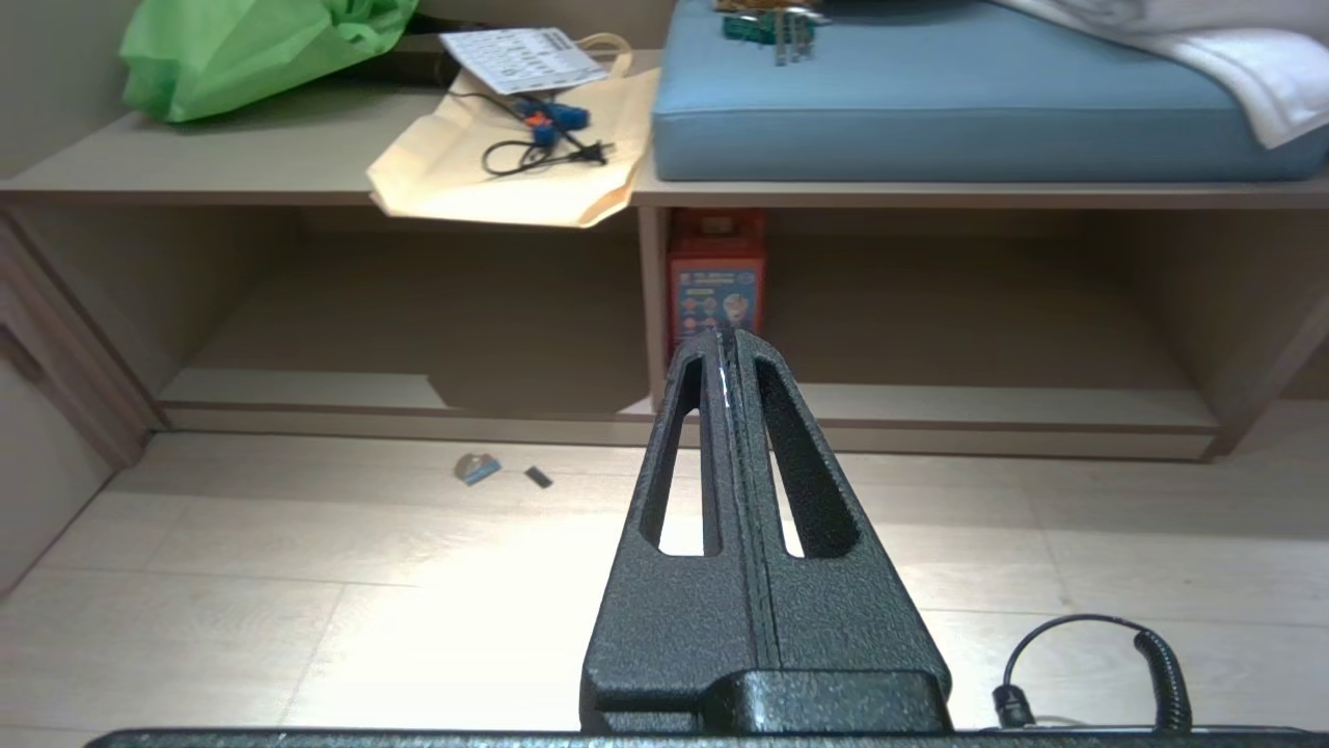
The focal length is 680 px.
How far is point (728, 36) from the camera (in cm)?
84.2
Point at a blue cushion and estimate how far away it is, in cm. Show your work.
Position in the image: (948, 91)
Edge pixels: (659, 90), (1226, 90)
Size in pixels = 1226 - 659 = 567 px
True size ≈ 58.9 cm
Distance = focal length · true size / size in pixels = 680 · 58.9 / 567 = 70.6 cm
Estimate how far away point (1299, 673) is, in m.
0.76
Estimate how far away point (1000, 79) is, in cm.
73.0
